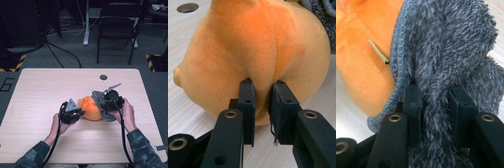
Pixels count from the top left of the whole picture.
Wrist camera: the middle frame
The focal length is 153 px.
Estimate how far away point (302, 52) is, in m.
0.109
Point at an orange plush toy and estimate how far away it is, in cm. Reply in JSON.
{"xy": [253, 52], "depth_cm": 10.6}
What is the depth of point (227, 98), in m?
0.107
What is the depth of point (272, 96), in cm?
9.6
